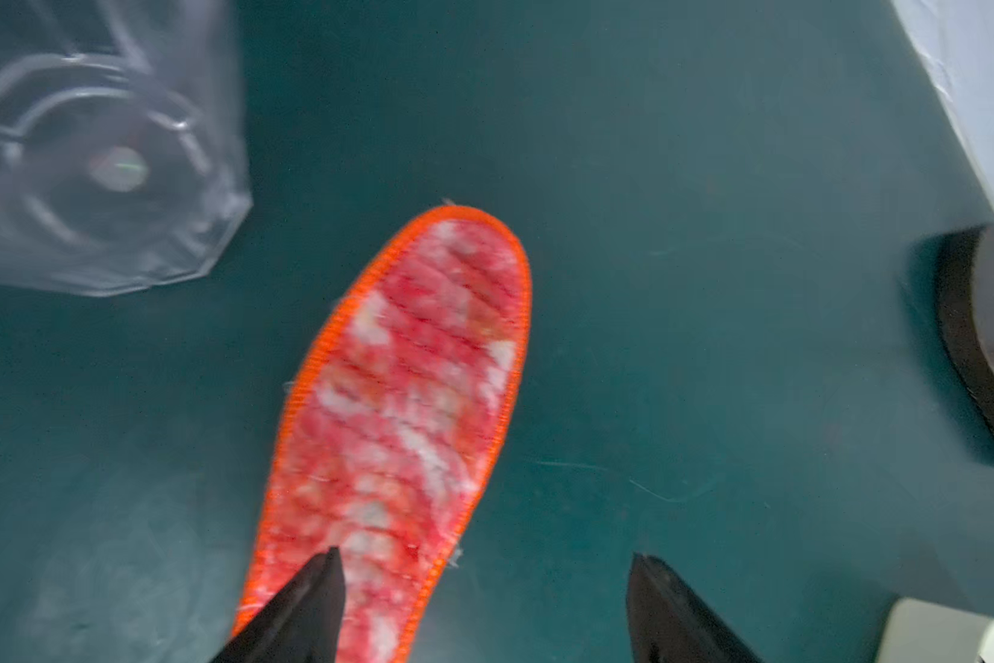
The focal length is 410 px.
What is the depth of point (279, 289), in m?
0.132
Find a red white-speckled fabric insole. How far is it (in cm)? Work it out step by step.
Pixel: (396, 415)
Edges: (282, 417), (479, 497)
Size in pixels = √((479 − 282)² + (497 − 417)²) = 213 px
Physical size ≈ 7.0 cm
Depth = focal length × physical size / size in pixels = 410 × 7.0 / 213 = 13.5 cm
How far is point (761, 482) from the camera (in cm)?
21.5
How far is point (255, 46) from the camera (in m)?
0.133
